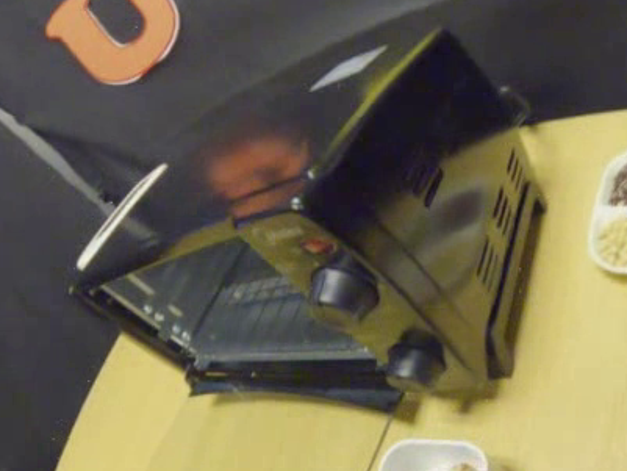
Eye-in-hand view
If I drew a straight line from the spot at pixel <565, 274> to the spot at pixel <193, 446>, how long would it be? Give it in cm. A rough figure will do. Format: JSON
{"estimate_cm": 43}
In this picture, how far from the camera is the spot at pixel <265, 85>? Give it in cm. A rough figure will do. Format: JSON
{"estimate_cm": 73}
Is it more than 18 centimeters from the camera to the spot at pixel <565, 274>? Format: JSON
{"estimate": true}
Would you say the spot at pixel <347, 55> lies more than 37 centimeters from where the camera is? Format: JSON
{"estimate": true}
Give the depth of the spot at pixel <193, 446> relative to the camera. Give it in cm. A rough figure will do. Format: JSON
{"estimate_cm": 51}
Estimate the distance that separates the spot at pixel <214, 346> and the spot at pixel <265, 85>. Give it in cm. A rough figure will do. Format: JSON
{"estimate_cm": 44}
